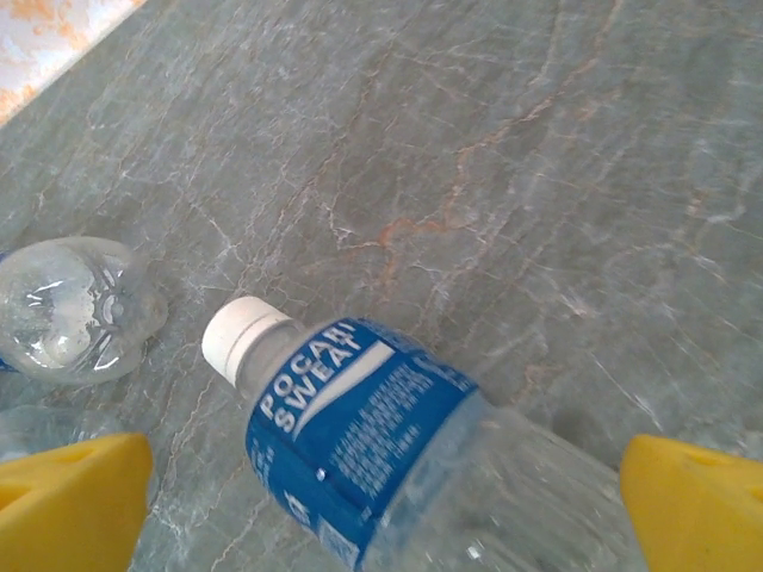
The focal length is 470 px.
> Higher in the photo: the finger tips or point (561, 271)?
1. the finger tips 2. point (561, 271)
2
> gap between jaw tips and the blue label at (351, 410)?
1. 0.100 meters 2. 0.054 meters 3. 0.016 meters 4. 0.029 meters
4
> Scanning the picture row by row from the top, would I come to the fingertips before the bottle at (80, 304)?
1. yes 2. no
2
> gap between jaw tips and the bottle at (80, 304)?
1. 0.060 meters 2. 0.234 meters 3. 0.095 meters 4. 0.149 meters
4
